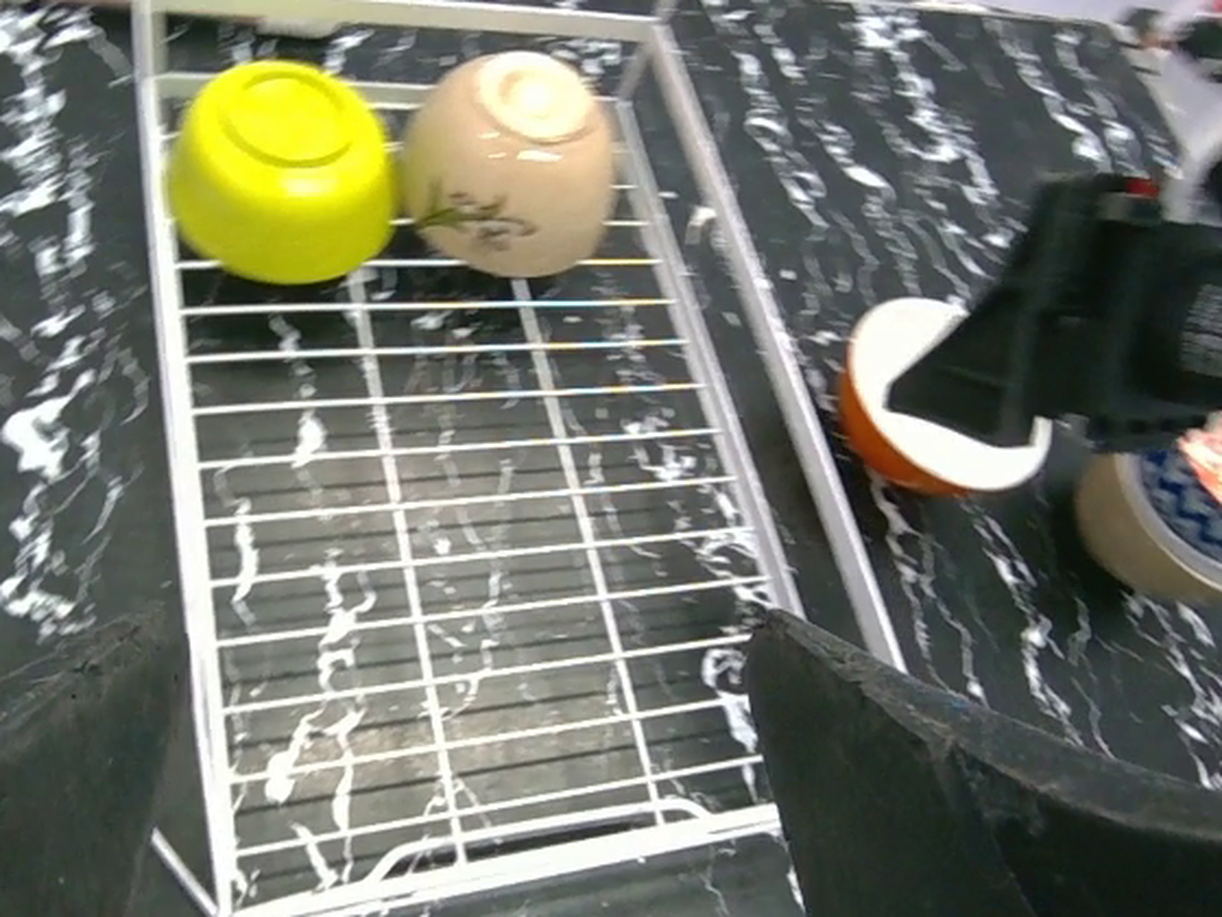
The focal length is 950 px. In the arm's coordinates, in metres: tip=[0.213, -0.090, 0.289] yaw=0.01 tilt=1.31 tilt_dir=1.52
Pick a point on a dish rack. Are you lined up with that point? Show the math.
Dish rack: pixel (481, 544)
Going straight down, the gripper lands at: (316, 822)
Error right in the picture ≈ 0.070 m
Error up in the picture ≈ 0.133 m
Picture right, in the arm's axes = (cos(yaw), sin(yaw)) = (cos(0.01), sin(0.01)) = (1.000, 0.010)
Picture up, in the arm's axes = (-sin(yaw), cos(yaw)) = (-0.010, 1.000)
Move = error right × picture right + error up × picture up = 0.070 × (1.000, 0.010) + 0.133 × (-0.010, 1.000) = (0.069, 0.134) m
Goal = tip + move = (0.213, -0.090) + (0.069, 0.134) = (0.282, 0.044) m
Length of the move = √(0.069² + 0.134²) = 0.151 m
Lined up (within 0.02 m)? 0.151 ≥ 0.02, so no
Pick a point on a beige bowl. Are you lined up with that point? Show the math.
Beige bowl: pixel (507, 143)
Going straight down, the gripper lands at: (316, 822)
Error right in the picture ≈ 0.056 m
Error up in the picture ≈ 0.290 m
Picture right, in the arm's axes = (cos(yaw), sin(yaw)) = (cos(0.01), sin(0.01)) = (1.000, 0.010)
Picture up, in the arm's axes = (-sin(yaw), cos(yaw)) = (-0.010, 1.000)
Move = error right × picture right + error up × picture up = 0.056 × (1.000, 0.010) + 0.290 × (-0.010, 1.000) = (0.053, 0.291) m
Goal = tip + move = (0.213, -0.090) + (0.053, 0.291) = (0.266, 0.201) m
Length of the move = √(0.053² + 0.291²) = 0.296 m
Lined up (within 0.02 m)? 0.296 ≥ 0.02, so no
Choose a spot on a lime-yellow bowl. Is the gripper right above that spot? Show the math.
Lime-yellow bowl: pixel (282, 164)
Going straight down, the gripper lands at: (316, 822)
Error right in the picture ≈ -0.043 m
Error up in the picture ≈ 0.263 m
Picture right, in the arm's axes = (cos(yaw), sin(yaw)) = (cos(0.01), sin(0.01)) = (1.000, 0.010)
Picture up, in the arm's axes = (-sin(yaw), cos(yaw)) = (-0.010, 1.000)
Move = error right × picture right + error up × picture up = -0.043 × (1.000, 0.010) + 0.263 × (-0.010, 1.000) = (-0.046, 0.263) m
Goal = tip + move = (0.213, -0.090) + (-0.046, 0.263) = (0.167, 0.173) m
Length of the move = √((-0.046)² + 0.263²) = 0.267 m
Lined up (within 0.02 m)? 0.267 ≥ 0.02, so no
